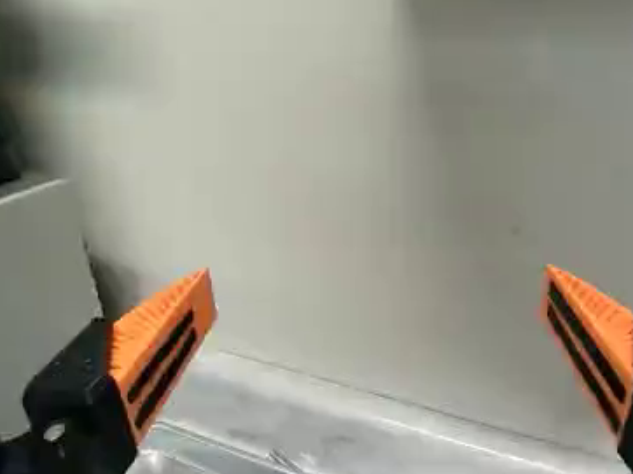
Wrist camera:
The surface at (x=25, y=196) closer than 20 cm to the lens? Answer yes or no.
No
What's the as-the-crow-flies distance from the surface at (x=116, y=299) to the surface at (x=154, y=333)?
About 45.5 cm
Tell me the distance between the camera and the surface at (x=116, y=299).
About 56.1 cm
